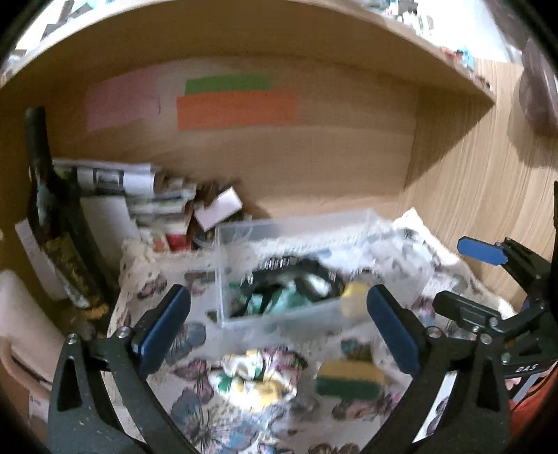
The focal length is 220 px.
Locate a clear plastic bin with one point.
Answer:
(279,226)

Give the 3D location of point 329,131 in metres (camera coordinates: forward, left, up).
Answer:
(0.379, -0.097, 0.183)

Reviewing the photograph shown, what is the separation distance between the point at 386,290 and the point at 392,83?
0.468m

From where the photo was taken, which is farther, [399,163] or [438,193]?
[399,163]

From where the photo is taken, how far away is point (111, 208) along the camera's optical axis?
208 mm

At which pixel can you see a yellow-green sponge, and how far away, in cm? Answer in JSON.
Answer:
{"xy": [348, 378], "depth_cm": 14.9}

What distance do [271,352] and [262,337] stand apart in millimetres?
21

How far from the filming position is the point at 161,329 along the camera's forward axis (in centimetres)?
7.1

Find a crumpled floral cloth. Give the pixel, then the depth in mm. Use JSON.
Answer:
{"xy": [251, 376], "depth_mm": 165}

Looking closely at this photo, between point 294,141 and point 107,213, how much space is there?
1.076 feet

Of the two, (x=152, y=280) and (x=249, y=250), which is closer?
(x=152, y=280)

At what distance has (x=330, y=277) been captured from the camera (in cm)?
21.0

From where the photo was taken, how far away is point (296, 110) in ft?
1.123

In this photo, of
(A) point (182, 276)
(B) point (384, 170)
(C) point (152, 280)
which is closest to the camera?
(C) point (152, 280)

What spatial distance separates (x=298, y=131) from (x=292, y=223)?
17.4 centimetres

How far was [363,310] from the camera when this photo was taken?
0.223 meters

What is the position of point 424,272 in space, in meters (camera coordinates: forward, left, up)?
(0.217, -0.180, -0.058)

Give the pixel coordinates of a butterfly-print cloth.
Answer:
[194,411]

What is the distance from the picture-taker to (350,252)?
368mm

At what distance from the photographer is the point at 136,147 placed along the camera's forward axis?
0.291m

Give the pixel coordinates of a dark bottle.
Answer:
[53,223]

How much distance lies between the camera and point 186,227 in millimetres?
286
